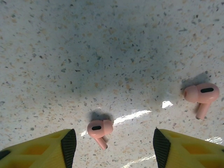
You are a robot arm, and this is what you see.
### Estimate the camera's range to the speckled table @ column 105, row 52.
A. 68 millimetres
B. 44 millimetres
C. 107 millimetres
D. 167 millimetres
C

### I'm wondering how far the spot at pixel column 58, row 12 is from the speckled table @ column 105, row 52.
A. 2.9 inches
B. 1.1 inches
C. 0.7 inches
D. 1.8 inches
D

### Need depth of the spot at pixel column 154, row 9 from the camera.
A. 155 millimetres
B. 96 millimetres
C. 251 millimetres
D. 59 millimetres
B

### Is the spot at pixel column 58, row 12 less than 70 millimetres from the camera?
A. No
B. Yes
A

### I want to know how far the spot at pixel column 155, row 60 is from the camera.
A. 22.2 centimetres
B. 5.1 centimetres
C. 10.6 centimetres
C

